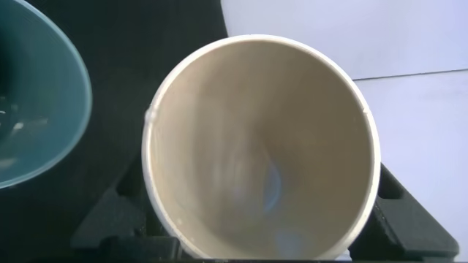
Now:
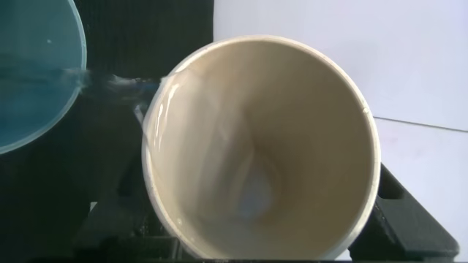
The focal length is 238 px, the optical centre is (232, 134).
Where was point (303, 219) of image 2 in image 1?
[320, 193]
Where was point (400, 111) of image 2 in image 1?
[455, 59]
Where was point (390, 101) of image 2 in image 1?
[439, 51]
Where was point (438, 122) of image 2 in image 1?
out of view
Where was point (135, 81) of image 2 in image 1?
hidden
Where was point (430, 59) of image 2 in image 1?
out of view
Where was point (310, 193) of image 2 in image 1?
[325, 165]
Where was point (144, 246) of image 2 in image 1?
on the gripper
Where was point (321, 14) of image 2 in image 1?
out of view
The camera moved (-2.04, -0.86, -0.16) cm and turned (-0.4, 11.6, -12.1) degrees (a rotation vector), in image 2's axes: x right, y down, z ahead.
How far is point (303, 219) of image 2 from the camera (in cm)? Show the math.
Same point in image 1: (320, 193)
Lens distortion: small
Without the rotation = (320, 193) rotated by (0.4, -11.6, 12.1) degrees = (255, 200)
Disparity in x = 255 - 303 = -48 px
Pixels from centre = 255 - 232 = 23 px
Depth = (focal length * move right - pixels from centre * move ahead) / disparity = (238 * (-2.04) - 23 * (-0.16)) / (-48) = (-485.52 - (-3.68)) / (-48) = -481.84 / (-48) = 10.0 cm
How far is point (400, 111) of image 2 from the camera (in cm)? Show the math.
Same point in image 1: (455, 59)
Lens distortion: small
Without the rotation = (455, 59) rotated by (0.4, -11.6, 12.1) degrees = (387, 105)
Disparity in x = 387 - 400 = -13 px
Pixels from centre = 387 - 232 = 155 px
Depth = (focal length * move right - pixels from centre * move ahead) / disparity = (238 * (-2.04) - 155 * (-0.16)) / (-13) = (-485.52 - (-24.8)) / (-13) = -460.72 / (-13) = 35.4 cm
